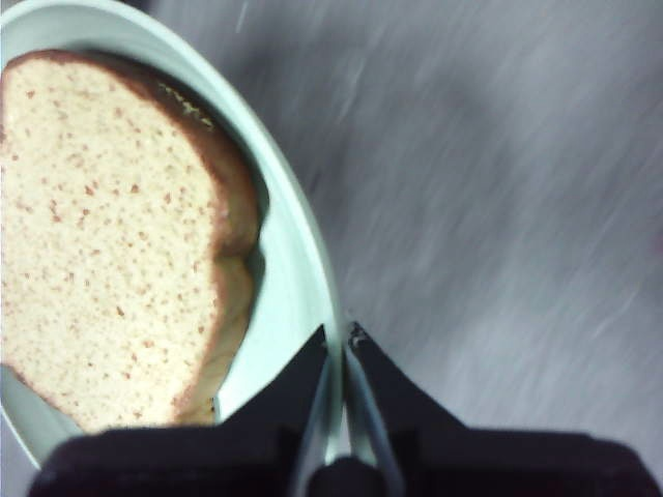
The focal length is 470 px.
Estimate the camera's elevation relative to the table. 22.3cm
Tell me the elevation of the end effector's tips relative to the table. 9.6cm
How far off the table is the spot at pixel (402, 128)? 0.0cm
